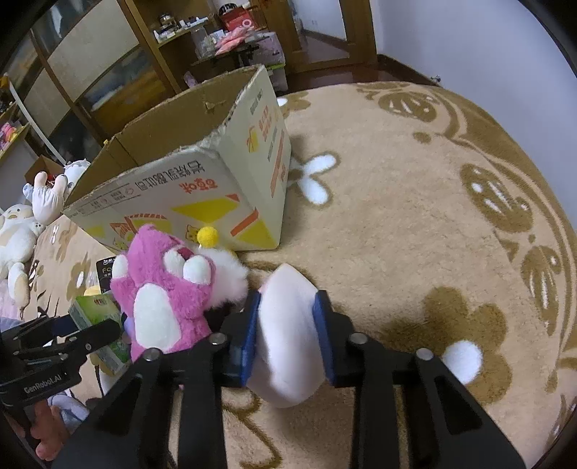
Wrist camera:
1. Point to a pale pink plush.
<289, 346>
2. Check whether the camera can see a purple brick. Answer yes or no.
No.
3. For this image, is pixel <139, 80> less than 2 m away from the camera? Answer yes or no.
Yes.
